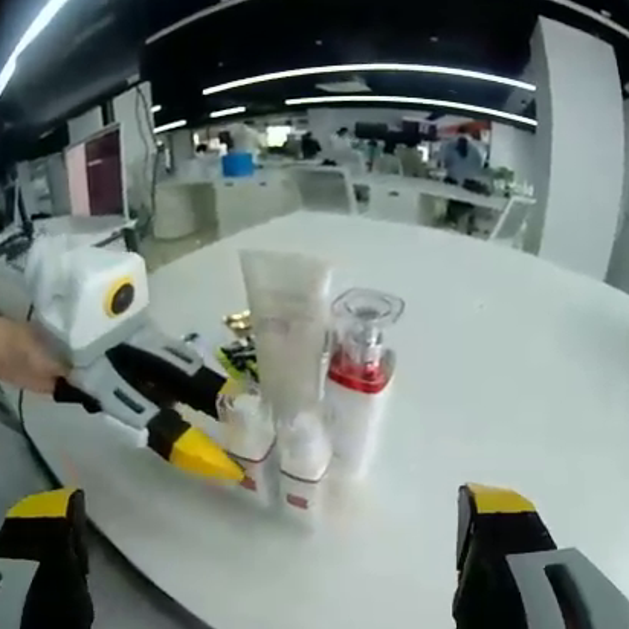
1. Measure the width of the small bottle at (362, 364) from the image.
About 37 millimeters, judging by the image.
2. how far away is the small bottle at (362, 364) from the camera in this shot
Close to 184 millimeters.
